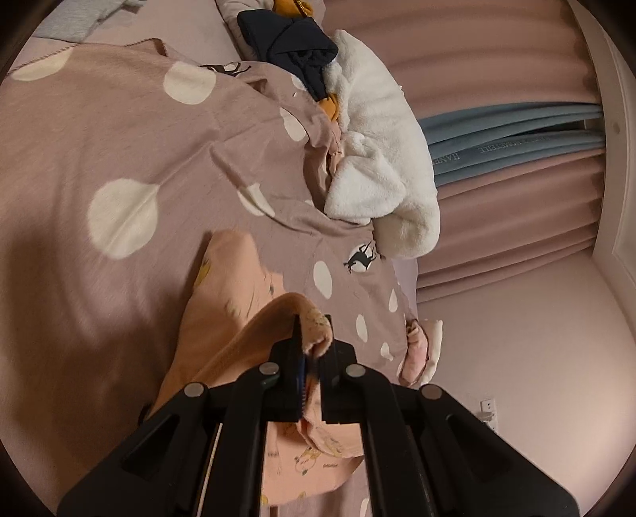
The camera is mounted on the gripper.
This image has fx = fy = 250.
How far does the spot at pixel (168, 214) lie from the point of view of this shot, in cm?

The camera is 16.4 centimeters from the spot at pixel (168, 214).

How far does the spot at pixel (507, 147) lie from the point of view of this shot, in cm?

The camera is 88.2 centimeters from the spot at pixel (507, 147).

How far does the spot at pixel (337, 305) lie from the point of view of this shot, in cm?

The camera is 43.5 centimeters from the spot at pixel (337, 305).

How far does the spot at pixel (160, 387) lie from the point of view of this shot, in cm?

The camera is 11.4 centimeters from the spot at pixel (160, 387).

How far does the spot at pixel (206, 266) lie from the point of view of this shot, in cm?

The camera is 17.0 centimeters from the spot at pixel (206, 266).

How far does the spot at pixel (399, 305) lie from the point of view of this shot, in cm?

The camera is 68.8 centimeters from the spot at pixel (399, 305).

